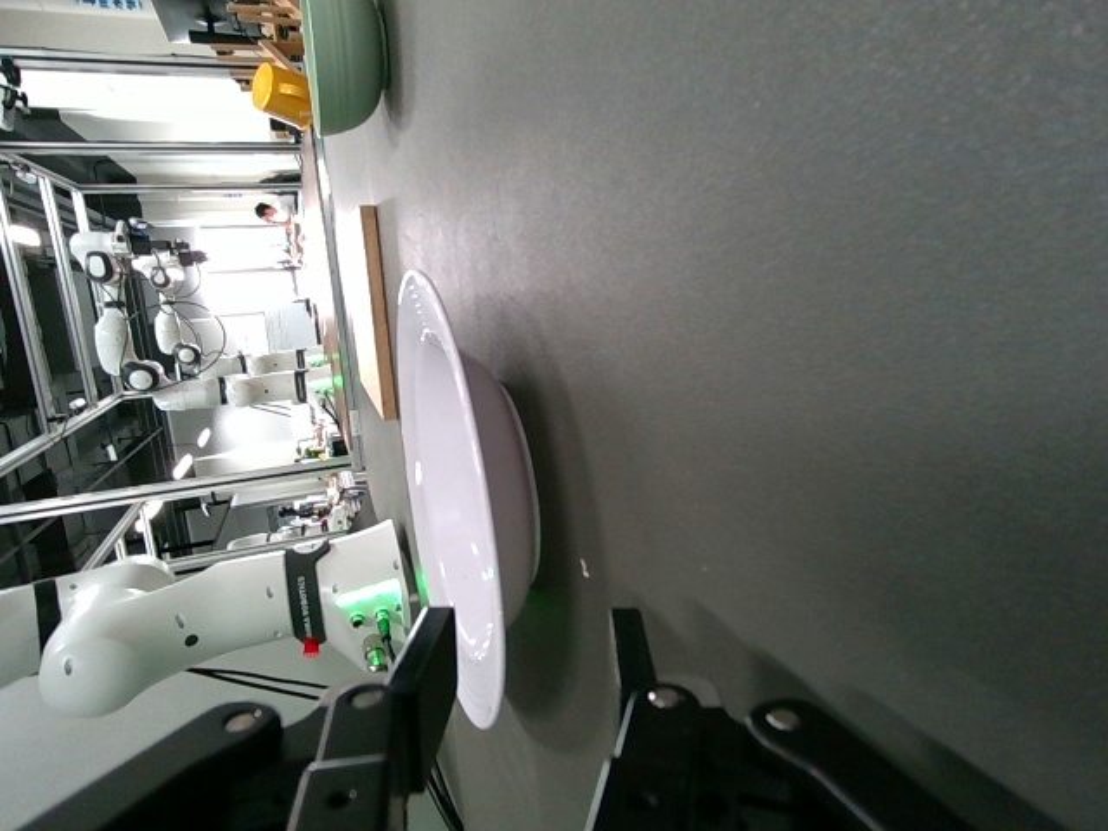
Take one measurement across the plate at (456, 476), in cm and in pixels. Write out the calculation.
Actual span ≈ 14.7 cm
Edges: (444, 309), (503, 696)
Span in the image = √((503 - 444)² + (696 - 309)²) = 391 px
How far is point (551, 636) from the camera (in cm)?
29.3
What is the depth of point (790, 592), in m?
0.133
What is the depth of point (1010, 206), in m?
0.082
